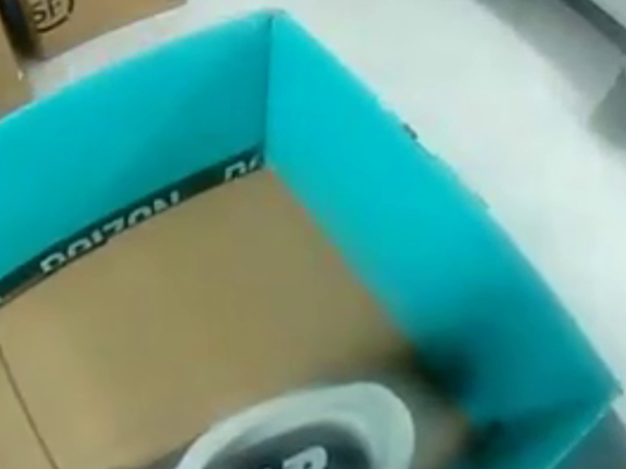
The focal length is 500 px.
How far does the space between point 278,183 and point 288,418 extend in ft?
0.704

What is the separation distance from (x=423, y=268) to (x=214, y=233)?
16.3cm

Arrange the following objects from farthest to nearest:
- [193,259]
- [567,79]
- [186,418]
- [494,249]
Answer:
[567,79], [193,259], [186,418], [494,249]

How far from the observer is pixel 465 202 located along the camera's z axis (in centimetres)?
23.3

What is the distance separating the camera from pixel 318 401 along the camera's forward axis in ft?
0.756

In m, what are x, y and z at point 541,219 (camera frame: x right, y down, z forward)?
(0.715, -0.078, 1.474)

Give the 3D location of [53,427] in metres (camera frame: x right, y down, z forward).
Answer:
(-0.178, 0.120, 0.288)

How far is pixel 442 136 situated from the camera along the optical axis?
1586mm

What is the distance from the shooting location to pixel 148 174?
335 mm

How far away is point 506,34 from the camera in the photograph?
6.523 feet

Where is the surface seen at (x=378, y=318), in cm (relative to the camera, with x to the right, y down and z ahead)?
(4.6, 5.9, 34.9)

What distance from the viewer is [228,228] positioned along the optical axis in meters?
0.376

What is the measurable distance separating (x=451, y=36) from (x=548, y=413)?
1947mm

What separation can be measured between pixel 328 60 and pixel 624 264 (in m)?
1.558

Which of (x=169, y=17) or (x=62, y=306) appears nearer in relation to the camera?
(x=62, y=306)

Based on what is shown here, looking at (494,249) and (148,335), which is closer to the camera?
(494,249)

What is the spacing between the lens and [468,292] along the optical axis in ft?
0.853

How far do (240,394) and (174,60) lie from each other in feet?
0.706

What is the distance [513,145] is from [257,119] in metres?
1.468

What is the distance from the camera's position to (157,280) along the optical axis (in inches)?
13.75

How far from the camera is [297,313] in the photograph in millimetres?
347

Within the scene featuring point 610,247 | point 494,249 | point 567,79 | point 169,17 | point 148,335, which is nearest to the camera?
point 494,249

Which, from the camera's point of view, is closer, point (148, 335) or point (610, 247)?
point (148, 335)
